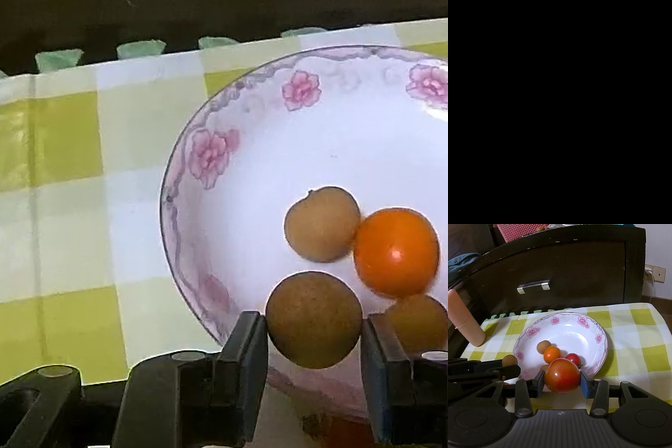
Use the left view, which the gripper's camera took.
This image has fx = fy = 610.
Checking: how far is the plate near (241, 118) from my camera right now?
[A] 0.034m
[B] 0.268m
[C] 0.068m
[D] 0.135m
[B]
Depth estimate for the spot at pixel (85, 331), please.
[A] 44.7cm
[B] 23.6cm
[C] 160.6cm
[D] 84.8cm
[B]
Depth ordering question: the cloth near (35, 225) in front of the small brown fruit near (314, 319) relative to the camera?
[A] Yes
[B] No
[B]
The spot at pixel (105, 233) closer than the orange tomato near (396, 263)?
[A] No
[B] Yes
[A]
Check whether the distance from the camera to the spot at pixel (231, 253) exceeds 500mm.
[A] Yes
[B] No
[B]
